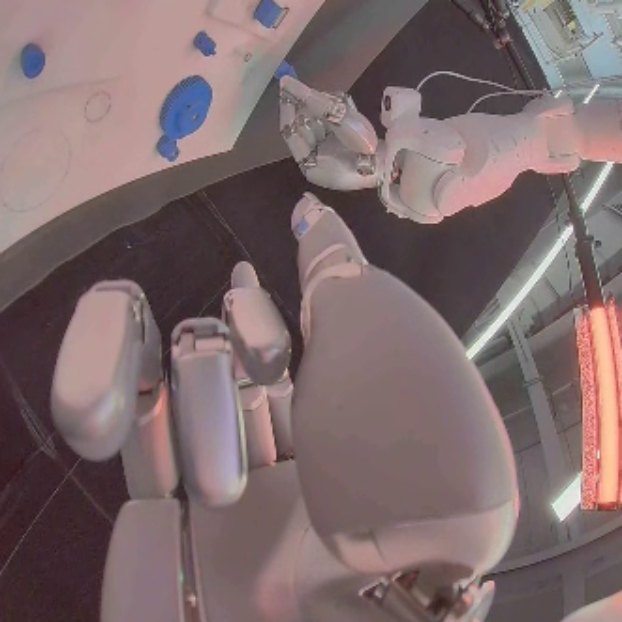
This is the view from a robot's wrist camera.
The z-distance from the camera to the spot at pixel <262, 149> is 50.2cm.
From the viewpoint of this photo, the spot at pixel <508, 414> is 210.8cm away.
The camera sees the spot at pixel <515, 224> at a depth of 99.4cm.
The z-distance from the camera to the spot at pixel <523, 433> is 204.1cm.
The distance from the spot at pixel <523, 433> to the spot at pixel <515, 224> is 217.5cm.
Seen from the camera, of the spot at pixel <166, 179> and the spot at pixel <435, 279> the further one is the spot at pixel <435, 279>.
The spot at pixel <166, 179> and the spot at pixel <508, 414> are 309.0cm apart.
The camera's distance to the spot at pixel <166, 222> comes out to 69.5cm.
